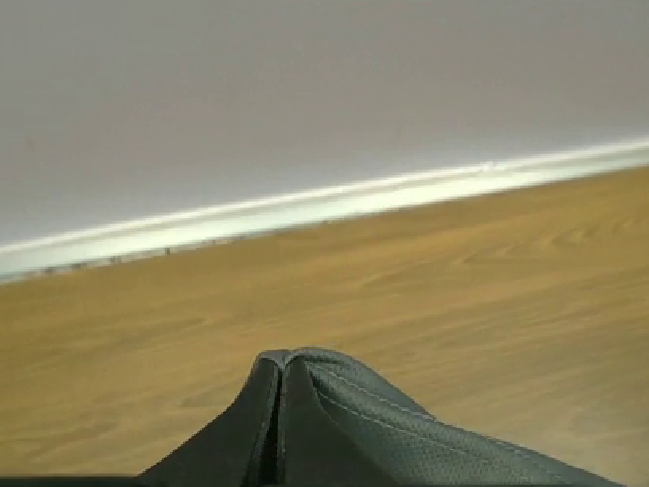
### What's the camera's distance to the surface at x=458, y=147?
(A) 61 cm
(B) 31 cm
(A) 61 cm

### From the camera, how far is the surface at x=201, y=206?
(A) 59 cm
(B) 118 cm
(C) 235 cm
(A) 59 cm

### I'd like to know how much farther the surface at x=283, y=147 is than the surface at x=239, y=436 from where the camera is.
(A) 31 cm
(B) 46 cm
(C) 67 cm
(B) 46 cm

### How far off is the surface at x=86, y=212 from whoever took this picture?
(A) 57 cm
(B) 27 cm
(A) 57 cm

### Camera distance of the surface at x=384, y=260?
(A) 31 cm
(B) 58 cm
(B) 58 cm

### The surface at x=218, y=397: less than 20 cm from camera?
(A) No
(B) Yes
(A) No

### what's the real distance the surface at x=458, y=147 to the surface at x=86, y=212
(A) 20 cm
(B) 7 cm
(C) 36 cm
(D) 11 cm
(C) 36 cm

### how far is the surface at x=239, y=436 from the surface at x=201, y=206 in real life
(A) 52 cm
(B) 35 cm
(A) 52 cm

